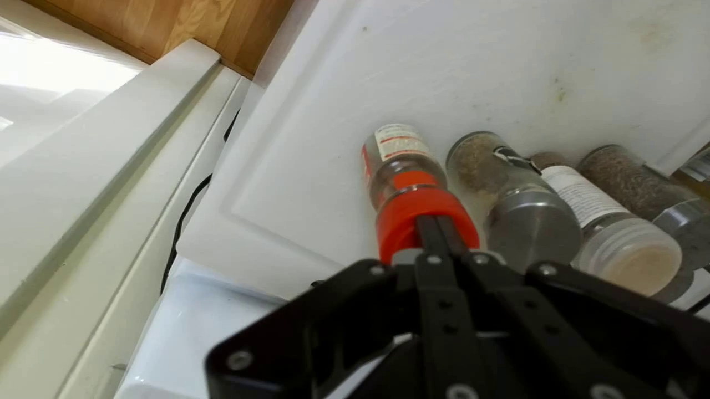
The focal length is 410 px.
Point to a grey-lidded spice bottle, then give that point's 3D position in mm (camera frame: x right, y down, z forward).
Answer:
[532,221], at (83, 10, 194)

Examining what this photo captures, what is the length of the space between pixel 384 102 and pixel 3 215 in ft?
1.211

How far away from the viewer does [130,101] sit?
66.0cm

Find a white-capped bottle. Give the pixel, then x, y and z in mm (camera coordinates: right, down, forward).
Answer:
[627, 252], at (132, 25, 200)

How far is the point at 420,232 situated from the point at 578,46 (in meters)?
0.181

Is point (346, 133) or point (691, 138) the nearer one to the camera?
point (346, 133)

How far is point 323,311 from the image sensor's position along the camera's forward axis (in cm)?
10.0

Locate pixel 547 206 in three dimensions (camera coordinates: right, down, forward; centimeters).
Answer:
(8.9, 0.3, 19.0)

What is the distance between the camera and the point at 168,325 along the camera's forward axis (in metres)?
0.316

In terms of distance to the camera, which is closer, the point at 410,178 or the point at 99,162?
the point at 410,178

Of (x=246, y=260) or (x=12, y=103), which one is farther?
(x=12, y=103)

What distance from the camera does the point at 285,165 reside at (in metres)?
0.272

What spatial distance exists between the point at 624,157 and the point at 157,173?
0.558m

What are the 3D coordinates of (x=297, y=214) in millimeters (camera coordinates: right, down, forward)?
(-44, 9, 291)

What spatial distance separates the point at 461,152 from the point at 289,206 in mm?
123

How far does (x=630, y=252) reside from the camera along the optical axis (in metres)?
0.200

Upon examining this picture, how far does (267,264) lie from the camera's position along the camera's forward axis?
312mm

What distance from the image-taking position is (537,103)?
10.40 inches

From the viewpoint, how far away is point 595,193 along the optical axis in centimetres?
23.7
